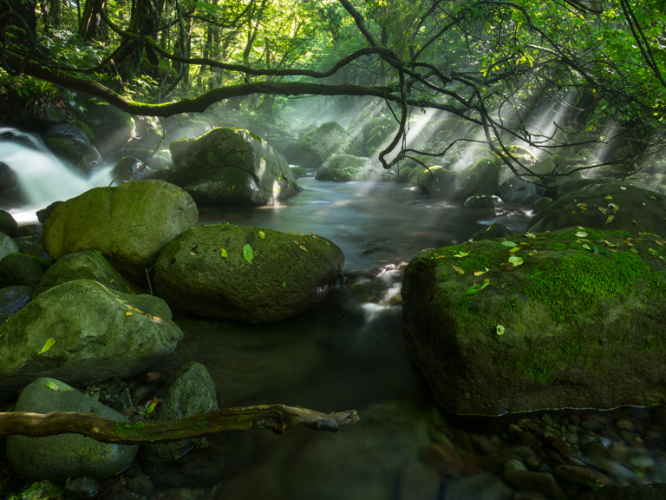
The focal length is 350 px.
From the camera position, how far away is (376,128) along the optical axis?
80.0 ft

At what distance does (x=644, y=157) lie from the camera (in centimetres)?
1216

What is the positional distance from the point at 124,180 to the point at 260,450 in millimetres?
12115

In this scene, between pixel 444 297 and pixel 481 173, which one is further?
pixel 481 173

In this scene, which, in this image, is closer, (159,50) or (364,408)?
(364,408)

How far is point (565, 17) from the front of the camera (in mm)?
5597

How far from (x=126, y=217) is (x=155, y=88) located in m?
5.18

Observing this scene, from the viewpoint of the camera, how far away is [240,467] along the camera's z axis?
2620 mm

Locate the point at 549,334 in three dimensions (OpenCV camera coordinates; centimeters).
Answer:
(169, 66, 280)

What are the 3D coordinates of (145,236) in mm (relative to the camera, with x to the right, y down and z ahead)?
(-2460, -173, 4474)

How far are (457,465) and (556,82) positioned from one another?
156 inches

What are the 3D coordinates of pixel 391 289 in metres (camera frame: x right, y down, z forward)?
(0.85, 0.58, 5.17)

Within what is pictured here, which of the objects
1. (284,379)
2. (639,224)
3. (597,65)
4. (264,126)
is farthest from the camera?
(264,126)

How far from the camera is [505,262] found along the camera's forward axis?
10.8ft

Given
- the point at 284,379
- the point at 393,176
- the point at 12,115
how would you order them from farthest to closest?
the point at 393,176
the point at 12,115
the point at 284,379

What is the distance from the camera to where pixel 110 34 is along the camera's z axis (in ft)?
39.4

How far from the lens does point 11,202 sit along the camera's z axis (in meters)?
9.05

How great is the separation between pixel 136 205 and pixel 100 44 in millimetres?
8062

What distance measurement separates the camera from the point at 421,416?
3.08 meters

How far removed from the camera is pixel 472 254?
3.44 m

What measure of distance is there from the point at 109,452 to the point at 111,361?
0.84 metres

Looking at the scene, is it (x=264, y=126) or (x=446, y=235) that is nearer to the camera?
(x=446, y=235)

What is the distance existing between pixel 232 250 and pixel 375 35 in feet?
74.3
